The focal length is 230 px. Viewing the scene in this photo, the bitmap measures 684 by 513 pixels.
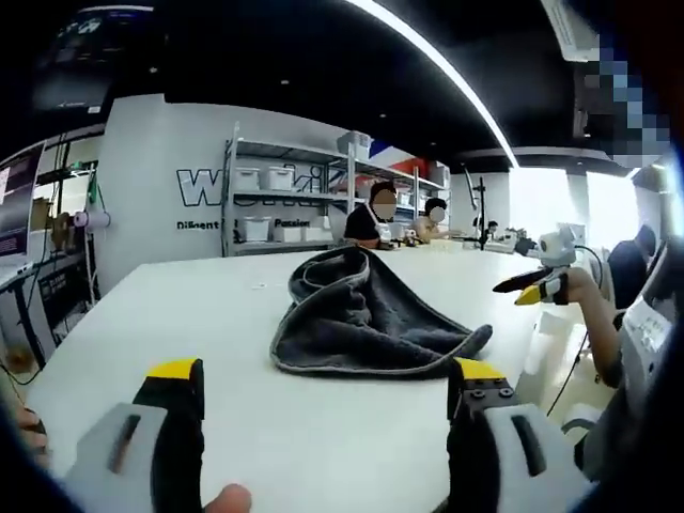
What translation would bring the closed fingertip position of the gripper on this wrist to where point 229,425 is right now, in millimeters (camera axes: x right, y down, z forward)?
(-96, 106, 27)

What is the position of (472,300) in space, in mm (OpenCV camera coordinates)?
(358, 107, 499)

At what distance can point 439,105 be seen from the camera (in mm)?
2849

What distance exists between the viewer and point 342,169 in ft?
12.725

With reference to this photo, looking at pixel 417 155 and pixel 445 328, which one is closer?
pixel 445 328

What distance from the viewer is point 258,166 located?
284.4 cm

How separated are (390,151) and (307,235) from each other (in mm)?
3256

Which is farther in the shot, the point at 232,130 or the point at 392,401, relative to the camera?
the point at 232,130

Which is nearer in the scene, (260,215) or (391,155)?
(260,215)

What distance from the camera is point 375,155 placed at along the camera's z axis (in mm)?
4473

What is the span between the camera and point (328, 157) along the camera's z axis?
123.52 inches

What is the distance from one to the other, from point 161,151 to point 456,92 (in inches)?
166.68

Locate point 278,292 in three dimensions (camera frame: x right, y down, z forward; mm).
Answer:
(-148, 86, 575)

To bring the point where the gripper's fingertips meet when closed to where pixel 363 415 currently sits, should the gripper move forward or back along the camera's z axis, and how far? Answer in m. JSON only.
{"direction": "forward", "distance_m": 0.058}

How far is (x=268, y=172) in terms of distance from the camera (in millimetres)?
2309

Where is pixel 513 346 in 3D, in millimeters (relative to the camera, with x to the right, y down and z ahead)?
(295, 144, 263)

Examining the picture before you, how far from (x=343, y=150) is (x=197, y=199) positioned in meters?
2.440

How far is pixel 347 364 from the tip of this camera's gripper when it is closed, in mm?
143

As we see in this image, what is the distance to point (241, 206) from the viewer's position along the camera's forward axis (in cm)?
284.6

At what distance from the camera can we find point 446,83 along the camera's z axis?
2.218 meters

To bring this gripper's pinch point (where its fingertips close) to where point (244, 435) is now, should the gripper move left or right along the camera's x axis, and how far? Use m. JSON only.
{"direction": "left", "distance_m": 0.079}

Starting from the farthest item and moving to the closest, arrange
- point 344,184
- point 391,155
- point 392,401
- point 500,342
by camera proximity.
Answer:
point 391,155, point 344,184, point 500,342, point 392,401

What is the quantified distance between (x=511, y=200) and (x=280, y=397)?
6.481 meters

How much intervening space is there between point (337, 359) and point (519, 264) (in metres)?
1.371

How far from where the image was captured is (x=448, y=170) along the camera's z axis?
502.0 centimetres

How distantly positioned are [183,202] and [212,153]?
0.762 m

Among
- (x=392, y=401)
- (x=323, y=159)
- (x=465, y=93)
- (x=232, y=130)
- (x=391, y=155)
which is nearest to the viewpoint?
(x=392, y=401)
